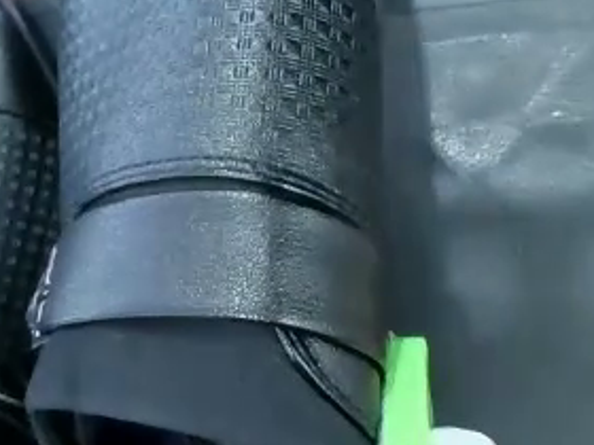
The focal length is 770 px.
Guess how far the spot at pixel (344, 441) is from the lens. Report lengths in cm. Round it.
11 centimeters.
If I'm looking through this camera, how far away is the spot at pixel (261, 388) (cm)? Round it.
11 centimeters.
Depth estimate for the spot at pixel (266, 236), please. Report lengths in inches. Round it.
5 inches.
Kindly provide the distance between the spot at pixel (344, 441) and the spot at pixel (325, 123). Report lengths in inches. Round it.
2 inches.
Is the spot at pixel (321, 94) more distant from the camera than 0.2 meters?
No.
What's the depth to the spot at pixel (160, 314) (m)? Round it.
0.12 meters.
